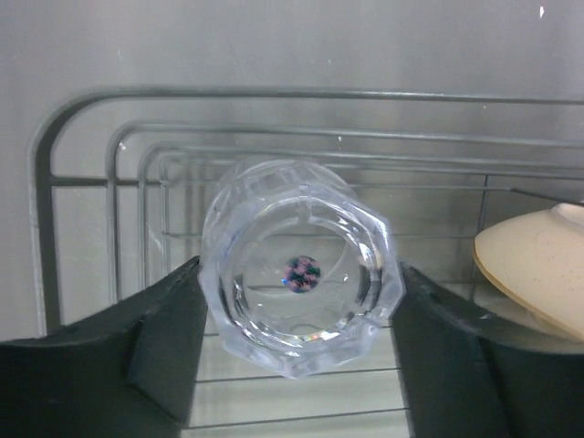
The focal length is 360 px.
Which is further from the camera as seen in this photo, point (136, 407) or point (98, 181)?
point (98, 181)

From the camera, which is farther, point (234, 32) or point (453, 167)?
point (453, 167)

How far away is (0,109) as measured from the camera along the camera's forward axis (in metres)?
0.19

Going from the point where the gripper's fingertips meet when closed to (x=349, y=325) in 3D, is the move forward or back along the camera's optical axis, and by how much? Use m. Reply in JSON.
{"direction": "back", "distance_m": 0.027}

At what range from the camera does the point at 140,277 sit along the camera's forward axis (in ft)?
0.71

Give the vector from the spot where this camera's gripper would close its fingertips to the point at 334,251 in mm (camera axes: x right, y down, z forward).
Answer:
(23, 1, 78)

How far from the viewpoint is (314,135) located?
0.22 meters

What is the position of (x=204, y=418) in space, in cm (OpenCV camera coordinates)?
(-6.2, 13.5, 24.0)

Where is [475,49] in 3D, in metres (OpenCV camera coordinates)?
(0.115, -0.109, 0.226)

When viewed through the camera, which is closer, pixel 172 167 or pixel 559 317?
pixel 559 317

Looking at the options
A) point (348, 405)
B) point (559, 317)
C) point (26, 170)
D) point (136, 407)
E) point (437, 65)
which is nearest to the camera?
point (136, 407)

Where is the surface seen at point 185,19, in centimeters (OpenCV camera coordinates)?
(-6.2, -11.2, 19.8)

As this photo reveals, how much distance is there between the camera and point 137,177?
0.21m

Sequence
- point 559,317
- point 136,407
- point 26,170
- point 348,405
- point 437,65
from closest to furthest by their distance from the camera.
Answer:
point 136,407
point 559,317
point 26,170
point 437,65
point 348,405

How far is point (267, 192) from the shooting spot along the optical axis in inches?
4.71

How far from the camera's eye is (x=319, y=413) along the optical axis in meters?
0.25

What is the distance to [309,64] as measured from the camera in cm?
21.2

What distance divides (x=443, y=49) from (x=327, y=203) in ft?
0.56

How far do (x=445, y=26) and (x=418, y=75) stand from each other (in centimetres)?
3.4

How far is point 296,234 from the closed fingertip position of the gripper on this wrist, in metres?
0.07

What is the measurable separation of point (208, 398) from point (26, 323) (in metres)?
0.12

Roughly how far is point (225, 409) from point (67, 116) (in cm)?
20.8

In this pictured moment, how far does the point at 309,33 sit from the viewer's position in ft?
0.69

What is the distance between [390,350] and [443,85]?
18.3 centimetres

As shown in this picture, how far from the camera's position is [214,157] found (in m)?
0.21

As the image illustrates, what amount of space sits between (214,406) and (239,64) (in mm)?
220

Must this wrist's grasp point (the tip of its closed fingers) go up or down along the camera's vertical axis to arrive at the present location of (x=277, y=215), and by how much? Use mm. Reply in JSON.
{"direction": "up", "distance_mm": 20}
